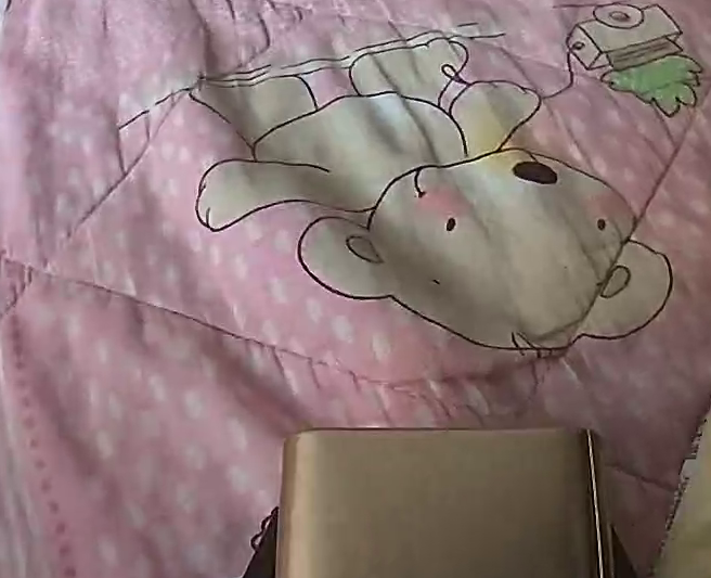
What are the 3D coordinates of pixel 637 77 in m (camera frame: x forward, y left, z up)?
(0.183, -0.084, 0.066)

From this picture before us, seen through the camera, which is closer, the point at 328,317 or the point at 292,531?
the point at 292,531

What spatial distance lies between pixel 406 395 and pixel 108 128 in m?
0.119

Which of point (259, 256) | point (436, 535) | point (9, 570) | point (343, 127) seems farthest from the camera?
point (343, 127)

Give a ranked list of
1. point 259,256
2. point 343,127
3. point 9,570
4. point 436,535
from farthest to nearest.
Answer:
point 343,127 → point 259,256 → point 9,570 → point 436,535

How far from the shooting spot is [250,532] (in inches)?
4.91

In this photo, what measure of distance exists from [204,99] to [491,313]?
10.5cm

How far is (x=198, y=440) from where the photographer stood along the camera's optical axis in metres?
0.135

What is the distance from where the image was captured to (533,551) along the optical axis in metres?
0.077

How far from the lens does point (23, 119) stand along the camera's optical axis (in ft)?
0.629

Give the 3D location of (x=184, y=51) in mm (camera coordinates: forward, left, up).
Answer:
(199, 56, 76)

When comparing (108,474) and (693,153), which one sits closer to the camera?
(108,474)

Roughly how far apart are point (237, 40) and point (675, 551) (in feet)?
0.610

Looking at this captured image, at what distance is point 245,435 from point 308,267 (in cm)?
4.2

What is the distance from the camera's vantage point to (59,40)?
211 mm

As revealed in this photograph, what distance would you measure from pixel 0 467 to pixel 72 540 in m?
0.027

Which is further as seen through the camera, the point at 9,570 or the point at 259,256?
the point at 259,256

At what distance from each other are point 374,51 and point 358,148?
0.040 m

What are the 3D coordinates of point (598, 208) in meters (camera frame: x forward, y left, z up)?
(0.159, -0.060, 0.021)

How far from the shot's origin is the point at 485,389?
13.6 cm

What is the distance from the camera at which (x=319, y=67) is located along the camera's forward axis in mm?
190

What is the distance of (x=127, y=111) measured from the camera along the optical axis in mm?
187

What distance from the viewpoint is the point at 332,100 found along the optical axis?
7.19 inches
